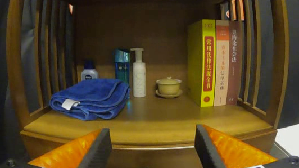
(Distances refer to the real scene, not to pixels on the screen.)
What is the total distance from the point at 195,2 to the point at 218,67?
0.320 m

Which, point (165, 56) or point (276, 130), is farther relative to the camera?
point (165, 56)

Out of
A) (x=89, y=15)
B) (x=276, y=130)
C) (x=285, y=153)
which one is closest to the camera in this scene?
(x=276, y=130)

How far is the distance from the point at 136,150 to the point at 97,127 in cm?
11.6

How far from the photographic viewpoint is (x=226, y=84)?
1.686 feet

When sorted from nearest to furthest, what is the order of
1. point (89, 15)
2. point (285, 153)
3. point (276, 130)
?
point (276, 130), point (285, 153), point (89, 15)

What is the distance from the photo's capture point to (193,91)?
1.973 ft

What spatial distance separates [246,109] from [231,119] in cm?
8.3

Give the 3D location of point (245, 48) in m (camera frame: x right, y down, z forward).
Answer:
(0.274, -0.110, 0.466)

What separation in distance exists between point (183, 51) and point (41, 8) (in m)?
0.528

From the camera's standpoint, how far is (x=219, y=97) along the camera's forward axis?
521 millimetres

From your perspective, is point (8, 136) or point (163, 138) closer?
point (163, 138)

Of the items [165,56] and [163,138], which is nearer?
[163,138]

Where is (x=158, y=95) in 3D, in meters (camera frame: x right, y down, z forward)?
(0.033, 0.050, 0.673)

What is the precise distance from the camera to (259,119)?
1.282 feet

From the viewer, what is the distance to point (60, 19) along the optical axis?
53.1 centimetres

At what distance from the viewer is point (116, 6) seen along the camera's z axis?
65.9 centimetres

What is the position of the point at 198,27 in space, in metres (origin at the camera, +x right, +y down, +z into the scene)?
(0.153, -0.201, 0.537)

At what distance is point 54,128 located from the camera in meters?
0.371

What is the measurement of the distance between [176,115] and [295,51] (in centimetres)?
82.4

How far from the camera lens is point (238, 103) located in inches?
20.34

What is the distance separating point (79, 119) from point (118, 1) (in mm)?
493

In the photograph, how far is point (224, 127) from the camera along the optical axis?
0.381m
